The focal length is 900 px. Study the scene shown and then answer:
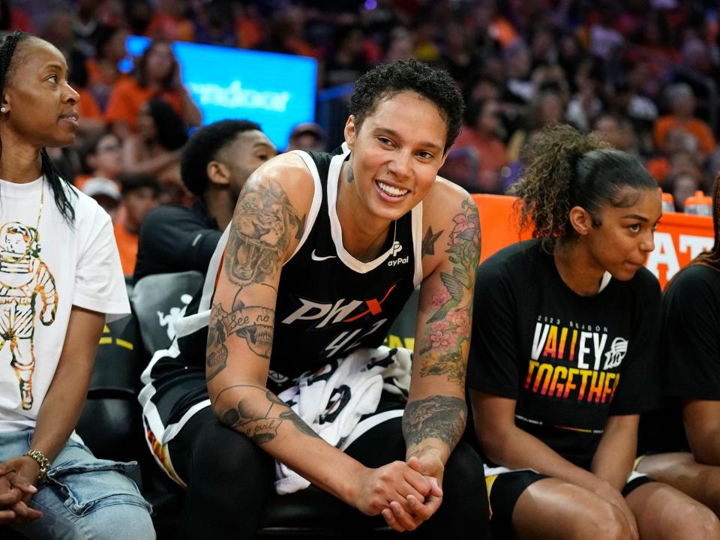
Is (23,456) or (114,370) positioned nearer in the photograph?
(23,456)

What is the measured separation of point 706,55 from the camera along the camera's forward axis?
10953 mm

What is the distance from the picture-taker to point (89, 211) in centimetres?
256

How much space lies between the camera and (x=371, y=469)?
2113 mm

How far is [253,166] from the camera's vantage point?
146 inches

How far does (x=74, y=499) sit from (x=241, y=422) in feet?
1.50

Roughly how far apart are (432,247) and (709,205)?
1.83 m

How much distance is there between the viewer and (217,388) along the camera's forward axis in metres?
2.21

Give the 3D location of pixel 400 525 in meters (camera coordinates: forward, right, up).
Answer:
(2.04, 0.09, -0.58)

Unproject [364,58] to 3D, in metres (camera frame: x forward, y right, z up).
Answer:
(9.16, 0.05, 2.17)

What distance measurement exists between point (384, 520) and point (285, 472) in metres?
0.30

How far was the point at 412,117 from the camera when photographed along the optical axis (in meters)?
2.30

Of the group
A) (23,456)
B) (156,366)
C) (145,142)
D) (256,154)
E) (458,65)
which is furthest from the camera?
(458,65)

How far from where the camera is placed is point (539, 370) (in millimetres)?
2732

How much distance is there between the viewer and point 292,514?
2.34m

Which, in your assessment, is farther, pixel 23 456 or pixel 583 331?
pixel 583 331

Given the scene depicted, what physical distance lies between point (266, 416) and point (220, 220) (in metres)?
1.68

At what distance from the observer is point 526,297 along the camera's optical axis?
2.76 metres

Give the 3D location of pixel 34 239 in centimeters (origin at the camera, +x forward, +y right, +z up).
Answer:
(243, -88, 8)

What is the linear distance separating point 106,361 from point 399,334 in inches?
41.0

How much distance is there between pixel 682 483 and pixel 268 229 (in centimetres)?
154

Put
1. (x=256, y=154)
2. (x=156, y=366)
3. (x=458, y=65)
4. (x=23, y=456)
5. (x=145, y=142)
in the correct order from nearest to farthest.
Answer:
(x=23, y=456) → (x=156, y=366) → (x=256, y=154) → (x=145, y=142) → (x=458, y=65)
